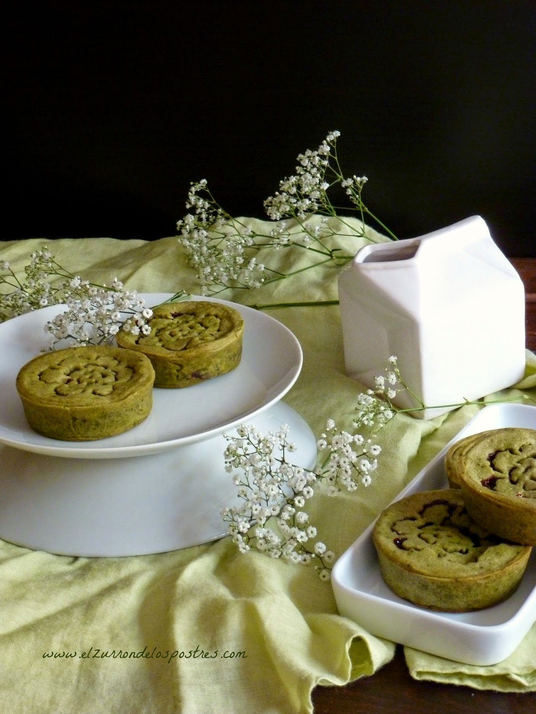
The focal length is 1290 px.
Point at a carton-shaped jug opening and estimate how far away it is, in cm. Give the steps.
Position in the image: (388, 252)
Edges: (354, 258), (418, 248)
Span in the image = sqrt((418 - 354)^2 + (258 - 248)^2) = 65 px
Physical span: about 4.2 cm
Distance from the camera = focal length * physical span / span in the image = 1290 * 4.2 / 65 = 83.4 cm
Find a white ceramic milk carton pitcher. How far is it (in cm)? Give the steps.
Position in the image: (434, 316)
Edges: (339, 288), (523, 340)
Span in the image = sqrt((523 - 339)^2 + (340 - 288)^2) = 191 px
Physical span: about 12.3 cm
Distance from the camera = focal length * physical span / span in the image = 1290 * 12.3 / 191 = 83.1 cm
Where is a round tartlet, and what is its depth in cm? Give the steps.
Position in the image: (86, 392)
Edges: (21, 397), (152, 385)
Span in the image = sqrt((152 - 21)^2 + (397 - 385)^2) = 132 px
Physical span: about 7.4 cm
Distance from the camera = focal length * physical span / span in the image = 1290 * 7.4 / 132 = 72.3 cm
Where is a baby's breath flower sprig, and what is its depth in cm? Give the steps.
Position in the image: (290, 228)
Edges: (189, 260), (365, 180)
Span in the image = sqrt((365 - 189)^2 + (260 - 180)^2) = 193 px
Physical span: about 14.7 cm
Distance from the camera = focal length * physical span / span in the image = 1290 * 14.7 / 193 = 98.3 cm
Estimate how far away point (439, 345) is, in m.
0.808
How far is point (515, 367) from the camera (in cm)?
84.9
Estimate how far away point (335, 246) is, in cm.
98.7
